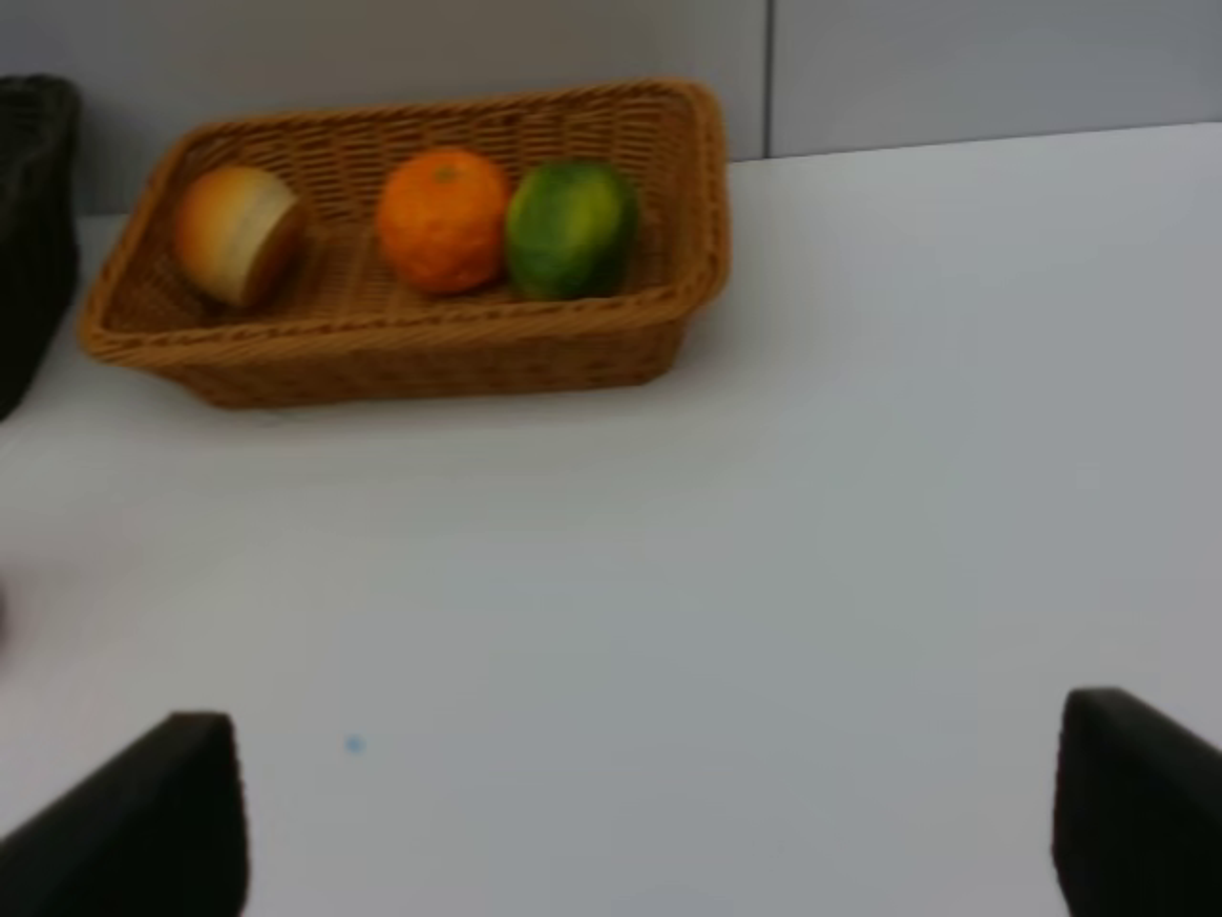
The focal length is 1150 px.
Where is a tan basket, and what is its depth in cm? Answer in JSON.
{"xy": [346, 333], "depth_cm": 51.0}
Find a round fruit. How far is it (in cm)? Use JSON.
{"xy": [443, 201], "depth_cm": 57.2}
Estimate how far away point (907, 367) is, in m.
0.548
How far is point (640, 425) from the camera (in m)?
0.538
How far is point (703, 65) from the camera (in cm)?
65.0
